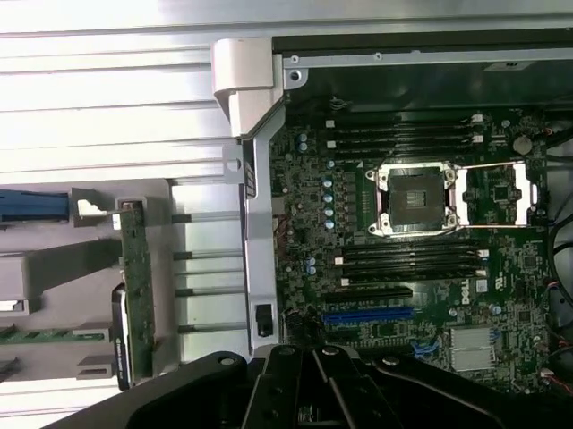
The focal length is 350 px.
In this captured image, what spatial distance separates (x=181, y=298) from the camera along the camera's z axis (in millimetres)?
379

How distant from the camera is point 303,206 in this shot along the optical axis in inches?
14.14

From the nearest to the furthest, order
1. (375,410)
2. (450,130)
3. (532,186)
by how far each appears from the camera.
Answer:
(375,410)
(532,186)
(450,130)

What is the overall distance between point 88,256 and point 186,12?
0.876ft

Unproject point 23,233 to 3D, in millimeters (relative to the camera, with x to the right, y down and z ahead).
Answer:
(-273, 16, 363)

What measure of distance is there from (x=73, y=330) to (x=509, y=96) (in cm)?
47.8

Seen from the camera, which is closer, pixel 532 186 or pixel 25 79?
pixel 532 186

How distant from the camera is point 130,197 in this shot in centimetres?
33.0

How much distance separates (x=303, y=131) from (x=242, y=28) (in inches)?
5.17

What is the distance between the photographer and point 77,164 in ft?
1.217

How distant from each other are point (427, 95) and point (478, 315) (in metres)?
0.234

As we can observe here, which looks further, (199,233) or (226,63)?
(199,233)

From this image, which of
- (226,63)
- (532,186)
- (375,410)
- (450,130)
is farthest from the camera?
(450,130)

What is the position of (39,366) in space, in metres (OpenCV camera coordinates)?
(-0.260, 0.157, 0.368)

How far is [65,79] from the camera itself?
0.368 meters

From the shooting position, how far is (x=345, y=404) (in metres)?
0.078

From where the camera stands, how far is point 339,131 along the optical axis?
351mm

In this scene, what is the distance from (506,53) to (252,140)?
0.163 m

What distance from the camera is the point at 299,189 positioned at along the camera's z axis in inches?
14.11

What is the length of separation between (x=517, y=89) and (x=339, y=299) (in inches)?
9.87

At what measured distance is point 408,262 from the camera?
363 mm

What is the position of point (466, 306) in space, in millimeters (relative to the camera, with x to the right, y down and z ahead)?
(190, 92, 368)

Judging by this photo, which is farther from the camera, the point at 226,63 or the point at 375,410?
the point at 226,63
